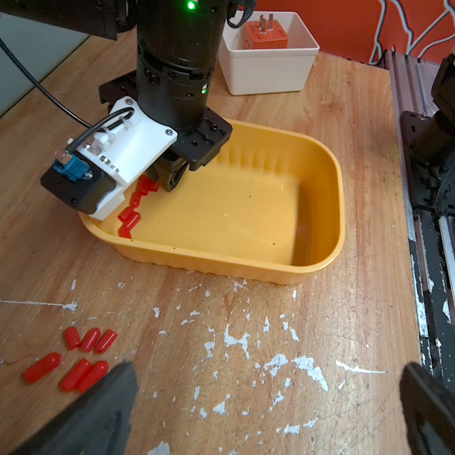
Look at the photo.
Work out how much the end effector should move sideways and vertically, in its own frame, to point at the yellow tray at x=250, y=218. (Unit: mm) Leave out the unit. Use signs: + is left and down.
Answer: (16, 53)
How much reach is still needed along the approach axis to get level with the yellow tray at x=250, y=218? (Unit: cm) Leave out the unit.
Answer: 22.9
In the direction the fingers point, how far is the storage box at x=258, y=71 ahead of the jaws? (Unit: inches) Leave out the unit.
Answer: 16.0
